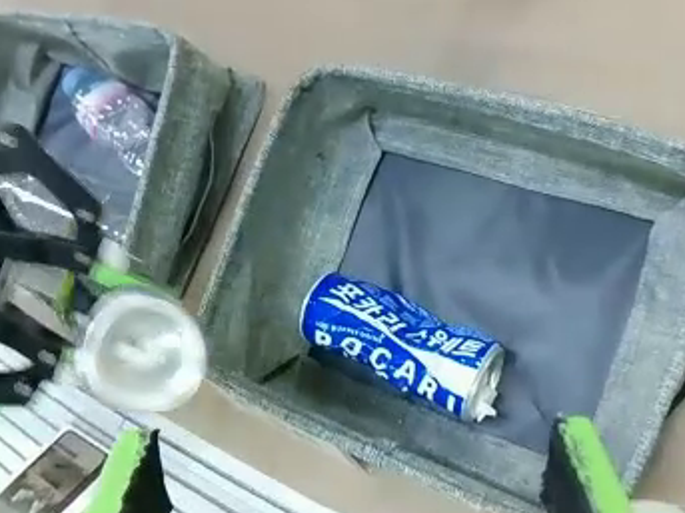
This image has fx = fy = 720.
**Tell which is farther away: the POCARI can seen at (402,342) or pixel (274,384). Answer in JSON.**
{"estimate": "pixel (274,384)"}

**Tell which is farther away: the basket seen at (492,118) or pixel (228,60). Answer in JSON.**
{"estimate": "pixel (228,60)"}

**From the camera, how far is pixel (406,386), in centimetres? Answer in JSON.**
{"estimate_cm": 44.2}

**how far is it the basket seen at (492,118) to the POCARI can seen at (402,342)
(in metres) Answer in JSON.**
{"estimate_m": 0.148}

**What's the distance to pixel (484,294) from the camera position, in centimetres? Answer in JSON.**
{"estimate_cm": 46.9}

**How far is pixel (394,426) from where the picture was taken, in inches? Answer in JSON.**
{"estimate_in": 18.5}

